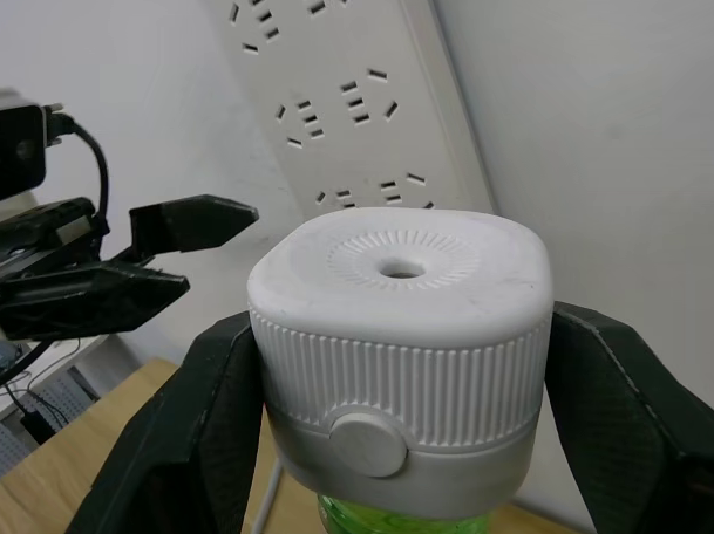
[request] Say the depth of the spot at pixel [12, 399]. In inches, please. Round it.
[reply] 29
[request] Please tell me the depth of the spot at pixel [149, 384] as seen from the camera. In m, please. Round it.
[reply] 0.60
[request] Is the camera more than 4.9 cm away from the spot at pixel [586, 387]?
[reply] Yes
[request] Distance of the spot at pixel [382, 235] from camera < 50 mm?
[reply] No
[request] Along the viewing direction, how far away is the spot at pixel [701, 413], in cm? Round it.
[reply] 6
